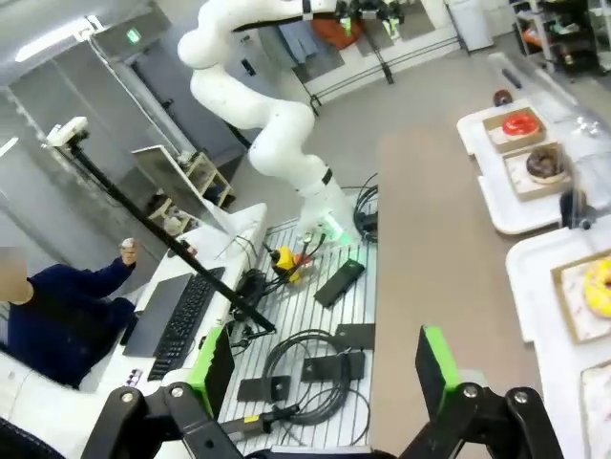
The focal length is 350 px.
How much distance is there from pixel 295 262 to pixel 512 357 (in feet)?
2.256

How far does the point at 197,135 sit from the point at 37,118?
2.833m

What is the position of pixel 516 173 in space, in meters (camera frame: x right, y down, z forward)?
(0.439, -0.132, 0.619)

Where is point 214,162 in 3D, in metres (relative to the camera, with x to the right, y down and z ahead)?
(-1.407, -1.163, 5.168)

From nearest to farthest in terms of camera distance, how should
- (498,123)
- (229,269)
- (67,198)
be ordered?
(498,123) < (229,269) < (67,198)

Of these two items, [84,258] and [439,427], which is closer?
[439,427]

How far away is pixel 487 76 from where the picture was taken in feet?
8.897

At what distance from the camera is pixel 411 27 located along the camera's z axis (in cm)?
341.0

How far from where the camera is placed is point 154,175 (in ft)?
3.950

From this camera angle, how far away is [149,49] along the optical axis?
389.7cm

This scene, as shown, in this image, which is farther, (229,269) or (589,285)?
(229,269)

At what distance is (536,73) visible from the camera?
52.8 cm

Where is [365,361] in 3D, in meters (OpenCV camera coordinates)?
(0.128, 0.266, 0.704)

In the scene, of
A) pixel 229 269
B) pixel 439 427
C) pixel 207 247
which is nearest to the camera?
pixel 439 427

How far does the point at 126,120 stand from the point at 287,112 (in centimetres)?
305.6

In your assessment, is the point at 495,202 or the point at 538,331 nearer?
the point at 538,331

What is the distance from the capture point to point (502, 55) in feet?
2.066

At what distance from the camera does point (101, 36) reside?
2.795 metres

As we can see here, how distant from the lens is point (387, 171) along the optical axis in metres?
0.901

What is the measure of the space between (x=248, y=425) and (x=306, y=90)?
427.6cm

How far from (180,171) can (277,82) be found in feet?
12.298

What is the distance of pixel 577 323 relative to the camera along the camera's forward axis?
0.370 m

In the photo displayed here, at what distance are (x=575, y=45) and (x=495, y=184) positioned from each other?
8.528 ft
